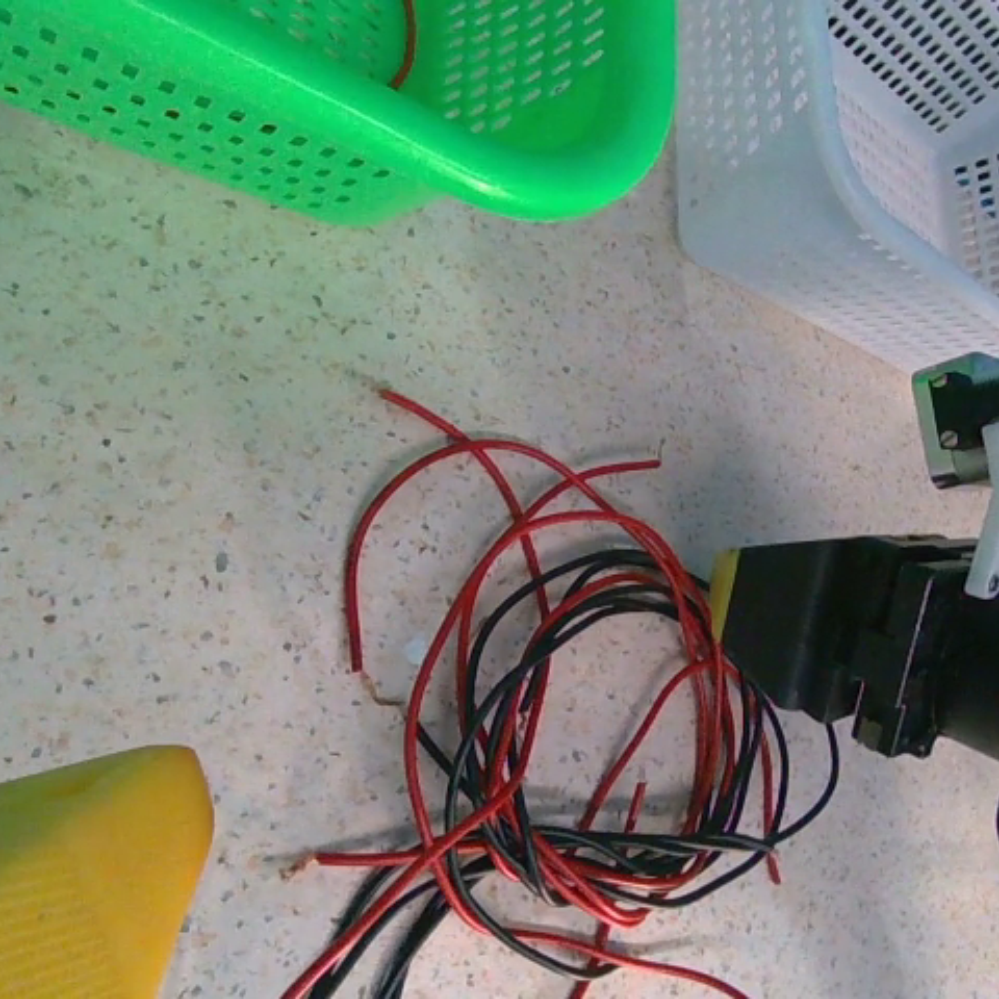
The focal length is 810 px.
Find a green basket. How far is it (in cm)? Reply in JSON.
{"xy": [533, 105], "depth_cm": 24.3}
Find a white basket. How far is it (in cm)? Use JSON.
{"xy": [898, 167], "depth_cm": 53.4}
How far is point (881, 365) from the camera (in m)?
0.483
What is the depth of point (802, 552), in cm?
26.2
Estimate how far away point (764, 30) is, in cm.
30.2
